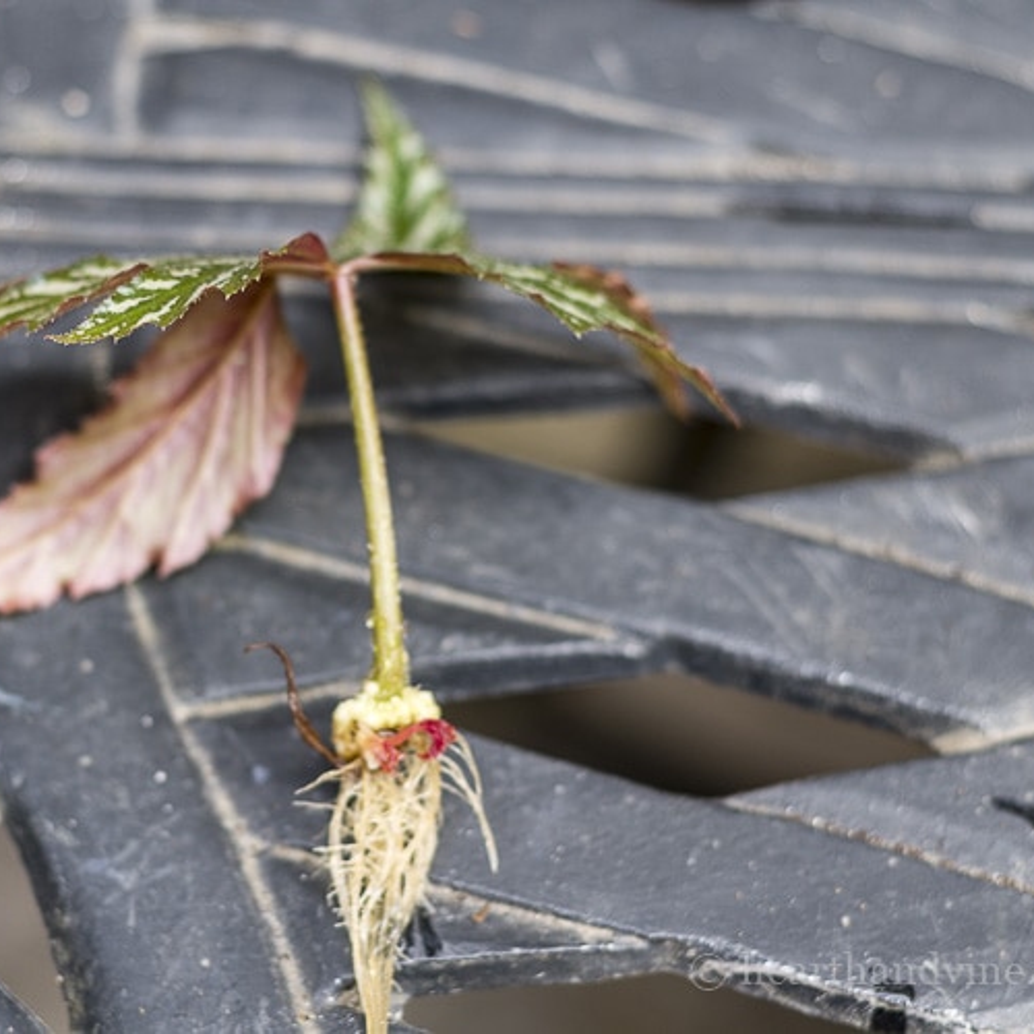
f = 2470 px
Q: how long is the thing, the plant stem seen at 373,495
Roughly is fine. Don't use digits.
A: Five centimetres.
